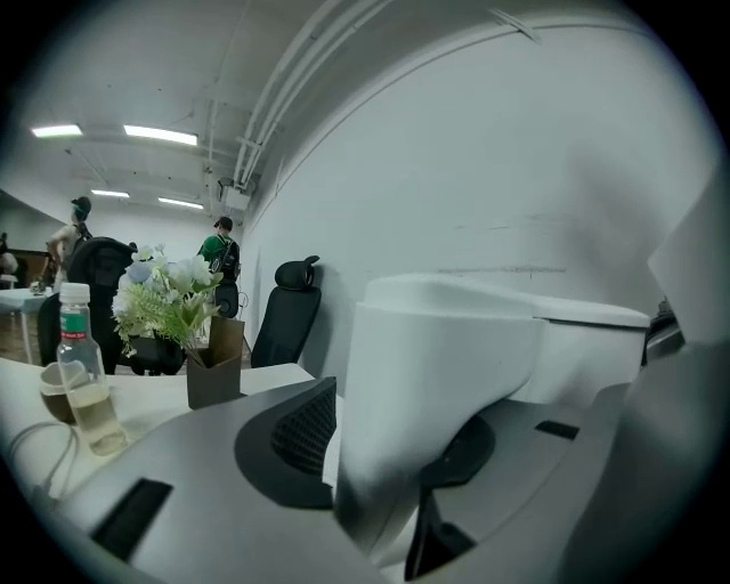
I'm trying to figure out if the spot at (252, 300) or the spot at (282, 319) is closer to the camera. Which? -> the spot at (282, 319)
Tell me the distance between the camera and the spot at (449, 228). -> ~40.9 centimeters
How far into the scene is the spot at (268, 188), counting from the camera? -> ~231.1 centimeters
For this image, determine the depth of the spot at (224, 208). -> ~389.1 centimeters
